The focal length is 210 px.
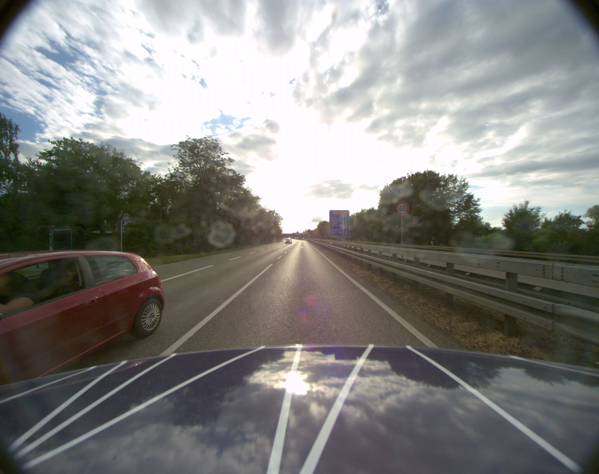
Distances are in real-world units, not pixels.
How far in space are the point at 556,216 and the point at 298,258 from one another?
67464 millimetres

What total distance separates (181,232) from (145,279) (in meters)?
23.2

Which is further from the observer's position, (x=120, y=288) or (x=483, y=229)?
(x=483, y=229)

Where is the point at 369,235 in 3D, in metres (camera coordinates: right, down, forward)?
(18.21, -0.90, 55.46)

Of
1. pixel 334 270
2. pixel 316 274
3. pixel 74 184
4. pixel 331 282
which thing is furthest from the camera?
pixel 74 184

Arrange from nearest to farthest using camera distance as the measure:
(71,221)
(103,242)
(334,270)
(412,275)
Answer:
(412,275) → (334,270) → (71,221) → (103,242)

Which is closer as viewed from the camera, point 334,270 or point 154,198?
point 334,270

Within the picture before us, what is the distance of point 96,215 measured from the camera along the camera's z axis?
26213 mm

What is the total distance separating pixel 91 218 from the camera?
87.3ft

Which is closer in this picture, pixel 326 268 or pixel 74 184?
pixel 326 268

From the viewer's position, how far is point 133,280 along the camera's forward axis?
131 inches

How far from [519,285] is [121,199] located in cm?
4668

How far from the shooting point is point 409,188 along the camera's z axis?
30836 mm

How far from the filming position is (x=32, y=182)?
20775 mm

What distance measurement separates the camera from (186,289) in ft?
23.8

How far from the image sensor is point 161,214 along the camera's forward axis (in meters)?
47.4

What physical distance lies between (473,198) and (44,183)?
52337 mm

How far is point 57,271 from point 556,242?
3854 centimetres

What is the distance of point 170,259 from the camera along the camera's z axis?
19012 mm

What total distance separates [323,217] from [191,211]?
20049 millimetres

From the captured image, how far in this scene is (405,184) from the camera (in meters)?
33.8

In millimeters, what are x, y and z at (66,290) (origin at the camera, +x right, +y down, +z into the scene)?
(-2785, 603, 2500)

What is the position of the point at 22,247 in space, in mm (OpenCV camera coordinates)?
(-27857, 794, 21042)
